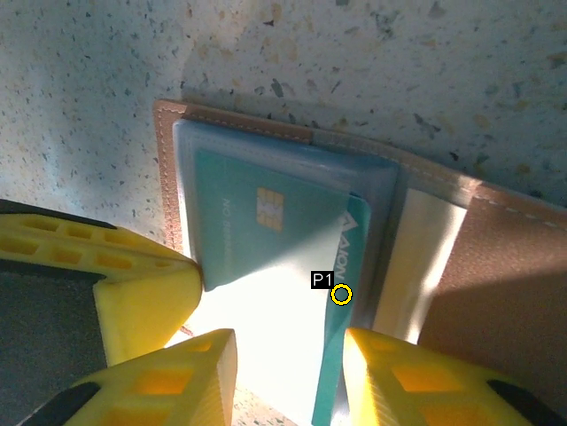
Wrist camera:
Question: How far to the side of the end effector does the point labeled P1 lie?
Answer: 1.3 centimeters right

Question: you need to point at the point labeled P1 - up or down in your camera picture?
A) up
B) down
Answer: A) up

